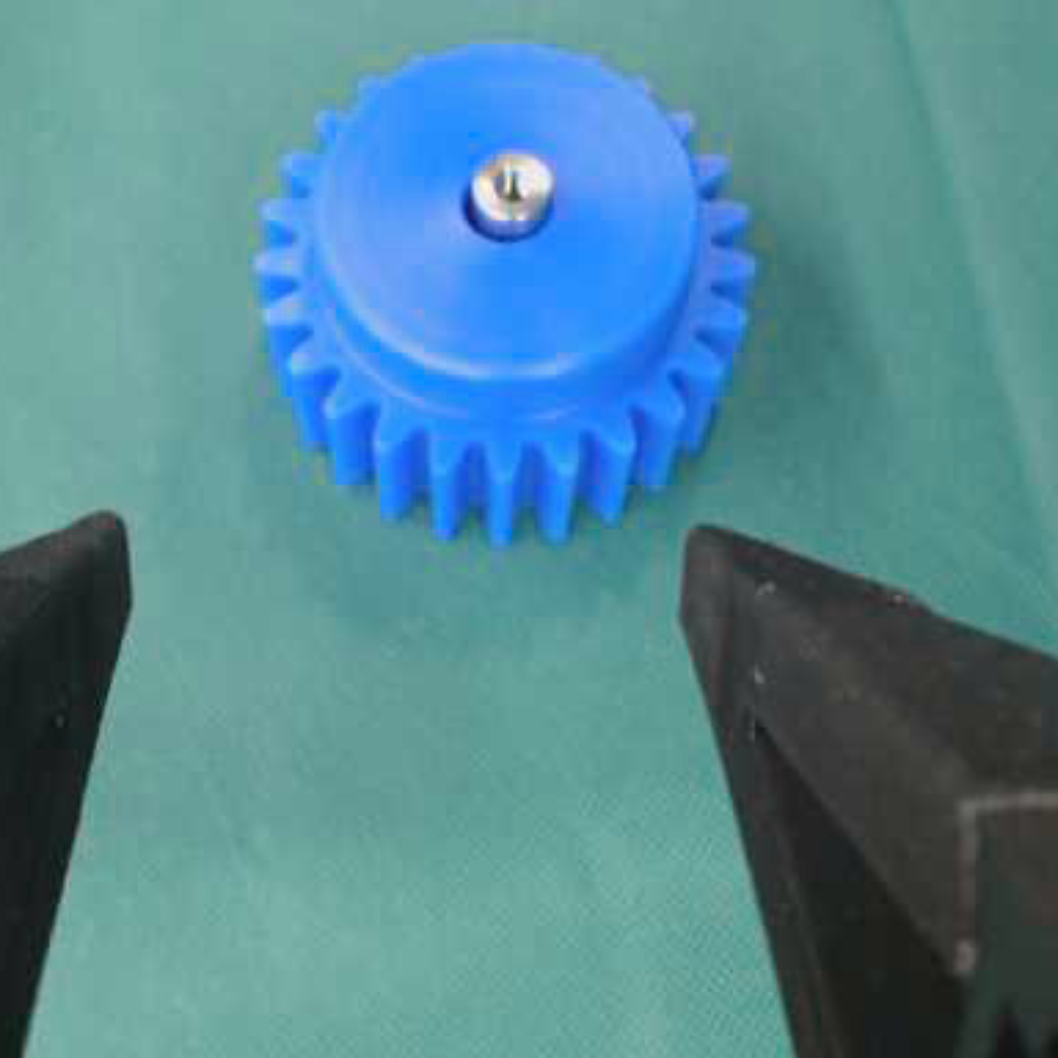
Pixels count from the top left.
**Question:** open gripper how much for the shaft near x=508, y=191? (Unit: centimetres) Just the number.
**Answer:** 1.2

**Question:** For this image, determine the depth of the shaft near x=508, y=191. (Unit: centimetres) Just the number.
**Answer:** 26.9

